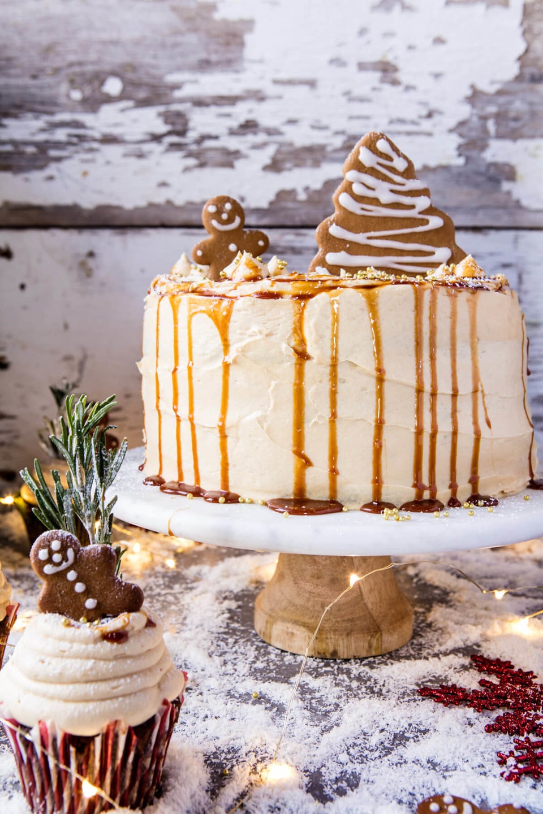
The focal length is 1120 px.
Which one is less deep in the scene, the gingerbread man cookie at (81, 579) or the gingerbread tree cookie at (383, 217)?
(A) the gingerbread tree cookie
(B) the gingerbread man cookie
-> (B) the gingerbread man cookie
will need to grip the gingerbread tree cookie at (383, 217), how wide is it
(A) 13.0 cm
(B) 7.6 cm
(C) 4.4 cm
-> (B) 7.6 cm
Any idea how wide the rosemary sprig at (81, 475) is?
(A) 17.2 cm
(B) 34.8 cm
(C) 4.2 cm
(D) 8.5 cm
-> (C) 4.2 cm
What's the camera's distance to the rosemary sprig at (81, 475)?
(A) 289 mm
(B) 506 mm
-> (B) 506 mm
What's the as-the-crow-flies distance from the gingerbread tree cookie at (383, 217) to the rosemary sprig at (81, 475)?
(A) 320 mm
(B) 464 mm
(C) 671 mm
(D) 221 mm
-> (D) 221 mm
